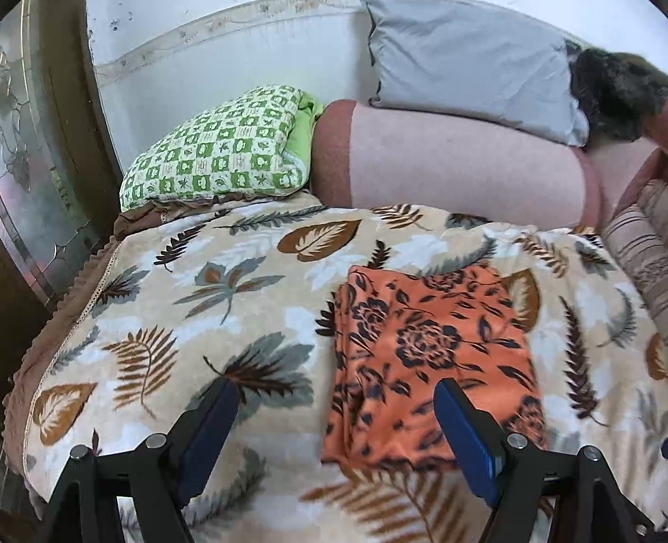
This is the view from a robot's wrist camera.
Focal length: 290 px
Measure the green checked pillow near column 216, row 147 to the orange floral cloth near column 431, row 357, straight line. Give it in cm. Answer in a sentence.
The green checked pillow near column 216, row 147 and the orange floral cloth near column 431, row 357 sit about 59.1 cm from each other.
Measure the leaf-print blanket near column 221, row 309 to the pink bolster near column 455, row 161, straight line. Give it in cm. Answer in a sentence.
The leaf-print blanket near column 221, row 309 and the pink bolster near column 455, row 161 sit about 56.9 cm from each other.
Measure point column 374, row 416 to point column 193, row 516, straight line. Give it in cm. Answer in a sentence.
Point column 374, row 416 and point column 193, row 516 sit about 21.8 cm from each other.
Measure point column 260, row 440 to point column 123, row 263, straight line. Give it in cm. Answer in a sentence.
Point column 260, row 440 and point column 123, row 263 sit about 49.4 cm from each other.
